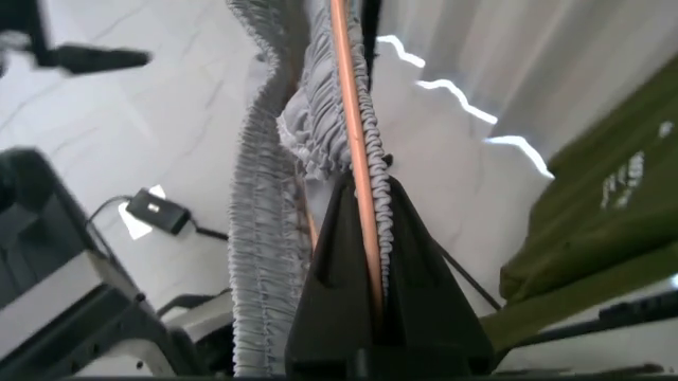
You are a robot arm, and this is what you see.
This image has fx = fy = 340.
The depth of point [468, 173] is 4.5 feet.
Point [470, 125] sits 4.9 feet from the camera.
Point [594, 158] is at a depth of 1.7 feet.
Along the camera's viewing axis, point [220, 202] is 4.1 feet out.
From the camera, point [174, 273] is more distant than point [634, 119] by 2.2 feet.
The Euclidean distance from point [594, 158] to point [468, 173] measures 2.8 feet.
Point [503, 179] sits 4.4 feet from the camera.
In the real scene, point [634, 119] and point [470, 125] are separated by 3.5 feet, point to point.
